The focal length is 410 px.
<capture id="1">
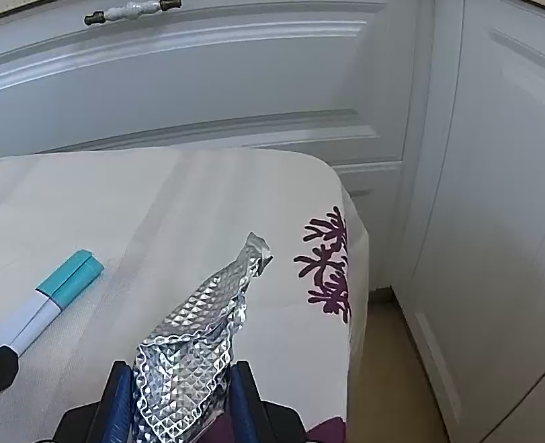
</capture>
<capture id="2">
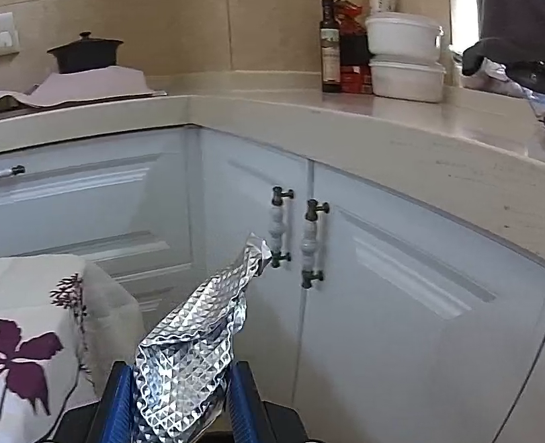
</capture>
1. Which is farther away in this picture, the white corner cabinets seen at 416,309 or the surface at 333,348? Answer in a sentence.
My answer is the surface at 333,348.
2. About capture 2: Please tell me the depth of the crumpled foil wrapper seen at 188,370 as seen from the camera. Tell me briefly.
Roughly 11.2 centimetres.
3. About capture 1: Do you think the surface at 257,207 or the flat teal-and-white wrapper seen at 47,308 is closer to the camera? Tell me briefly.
the flat teal-and-white wrapper seen at 47,308
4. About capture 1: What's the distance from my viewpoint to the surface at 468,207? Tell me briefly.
55.5 centimetres from the camera.
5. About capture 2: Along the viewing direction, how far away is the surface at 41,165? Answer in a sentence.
I'd estimate 70.0 centimetres.
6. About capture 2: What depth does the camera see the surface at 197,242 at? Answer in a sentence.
Its depth is about 93.0 centimetres.
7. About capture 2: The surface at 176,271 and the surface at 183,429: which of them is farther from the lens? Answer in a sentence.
The more distant is the surface at 176,271.
